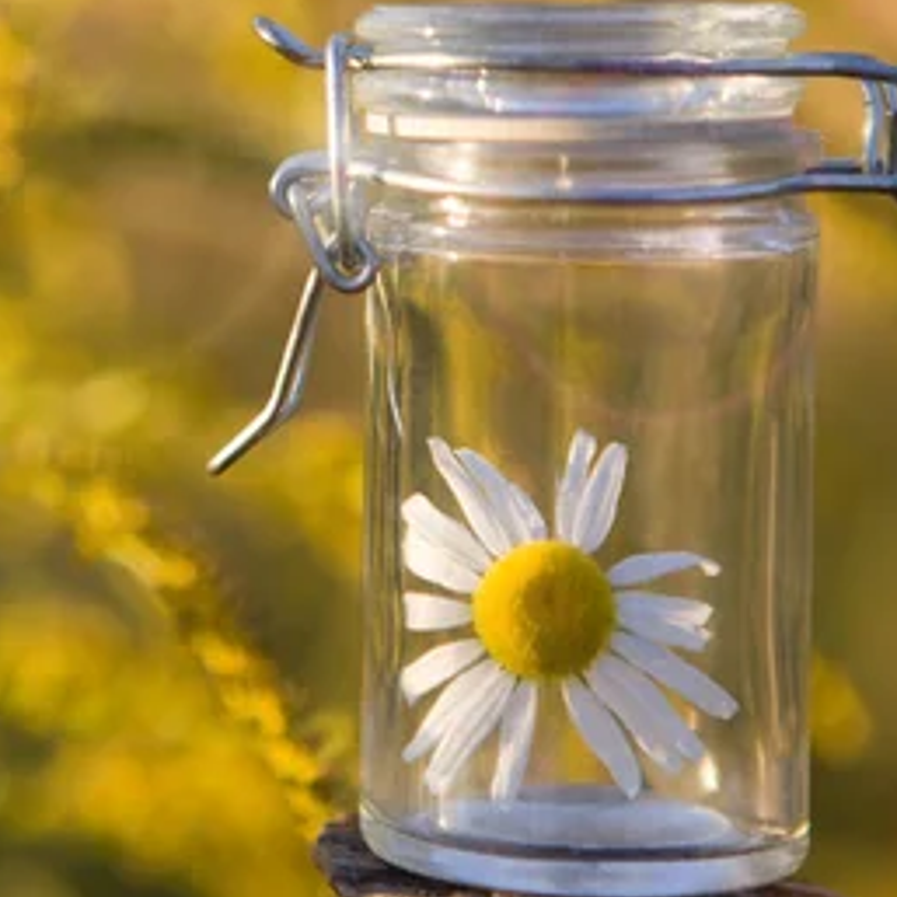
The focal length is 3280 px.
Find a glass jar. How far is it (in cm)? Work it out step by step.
Pixel: (588, 424)
Edge pixels: (581, 12), (588, 891)
Span in pixels = √((588 - 581)² + (891 - 12)²) = 879 px
True span ≈ 9.2 cm
Depth = focal length × true span / span in pixels = 3280 × 9.2 / 879 = 34.3 cm
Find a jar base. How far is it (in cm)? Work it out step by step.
Pixel: (584, 846)
Edge pixels: (364, 835), (804, 856)
Span in pixels = √((804 - 364)² + (856 - 835)²) = 441 px
True span ≈ 4.5 cm
Depth = focal length × true span / span in pixels = 3280 × 4.5 / 441 = 33.5 cm
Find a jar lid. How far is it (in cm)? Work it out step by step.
Pixel: (567, 102)
Edge pixels: (357, 78), (787, 50)
Span in pixels = √((787 - 357)² + (78 - 50)²) = 431 px
True span ≈ 4.3 cm
Depth = focal length × true span / span in pixels = 3280 × 4.3 / 431 = 32.7 cm
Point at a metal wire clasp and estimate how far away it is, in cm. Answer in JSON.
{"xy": [350, 172], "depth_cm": 34.2}
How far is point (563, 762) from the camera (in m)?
0.35
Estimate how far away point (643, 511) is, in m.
0.35
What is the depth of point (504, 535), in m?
0.34
